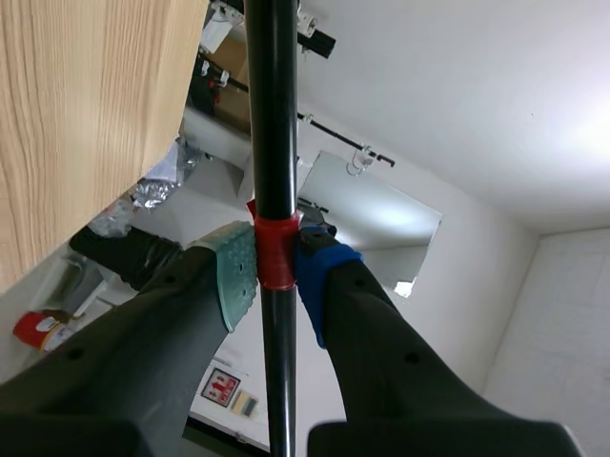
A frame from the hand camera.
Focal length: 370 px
Query: Guess how far the point at (x=397, y=195) is from the lens. Round it. Reply in plain English.
Result: Roughly 2.5 meters from the viewpoint.
Query: Check whether the distance from the camera to the point at (x=63, y=287) exceeds 4 meters. Answer yes or no.
Result: No
Query: Identify the one closer to the camera: the point at (x=589, y=72) or the point at (x=429, y=126). Reply in plain English.
Result: It looks like the point at (x=589, y=72) is nearer.
Query: Kindly provide the distance between the point at (x=589, y=72) and the point at (x=397, y=195). Round it. Reply in plain English.
Result: They're about 1.3 meters apart.
Query: Nearer to camera: the point at (x=482, y=192), or the point at (x=185, y=95)? Reply in plain English.
Result: It's the point at (x=185, y=95).
